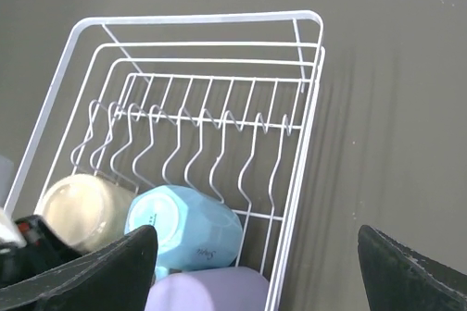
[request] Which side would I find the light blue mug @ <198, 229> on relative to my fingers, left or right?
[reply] That's left.
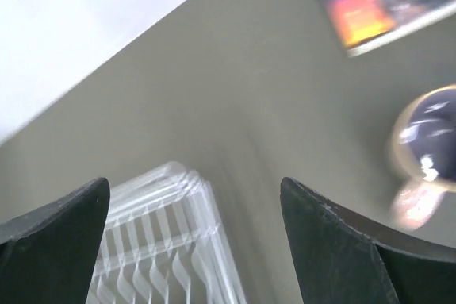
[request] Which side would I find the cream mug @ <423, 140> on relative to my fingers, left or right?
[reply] That's right.
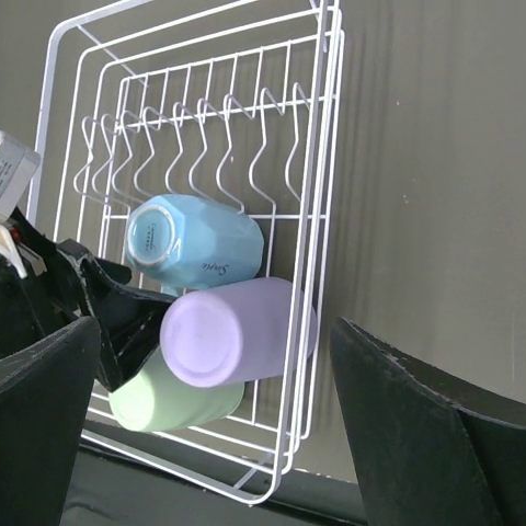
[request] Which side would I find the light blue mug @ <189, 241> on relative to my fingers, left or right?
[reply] That's left.
